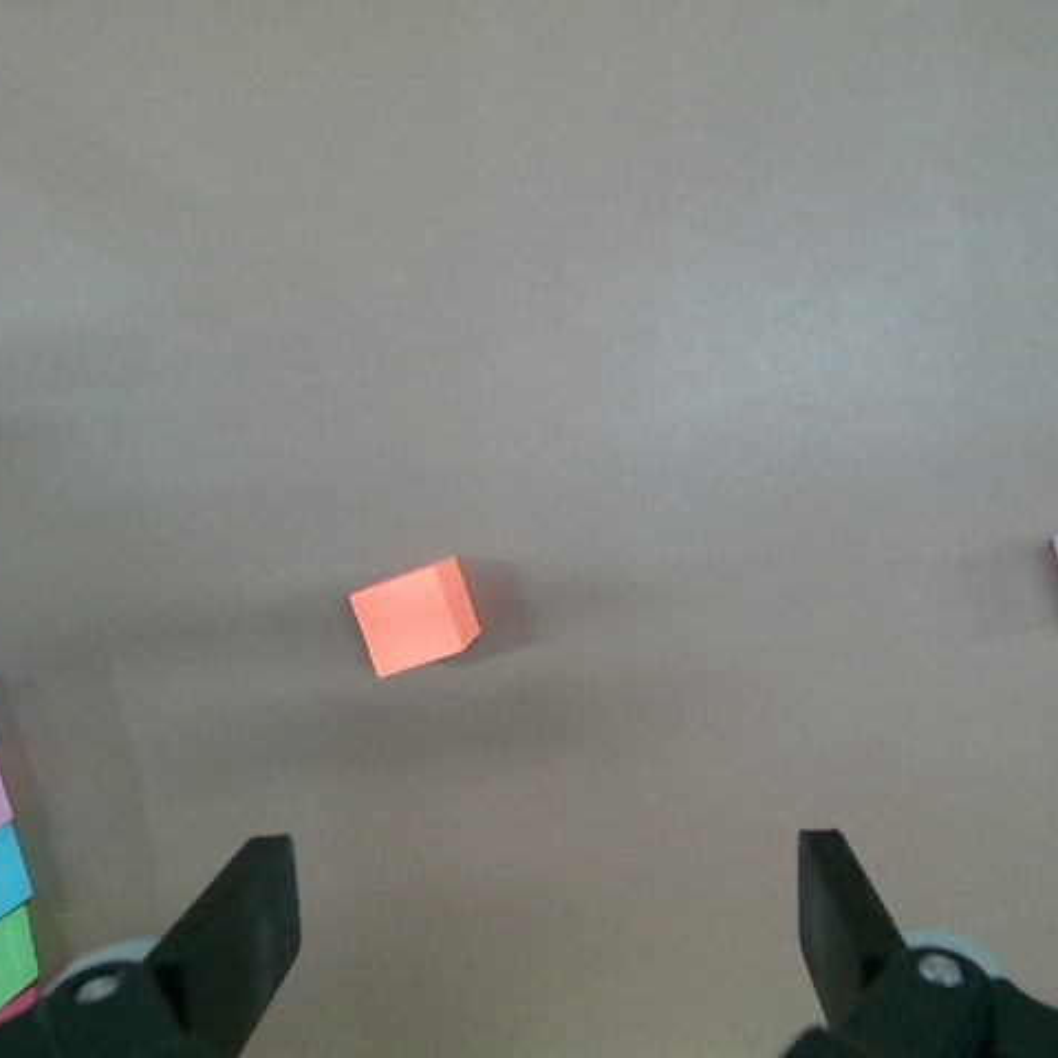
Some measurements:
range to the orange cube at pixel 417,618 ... 22.1 inches
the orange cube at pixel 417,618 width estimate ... 2.9 inches
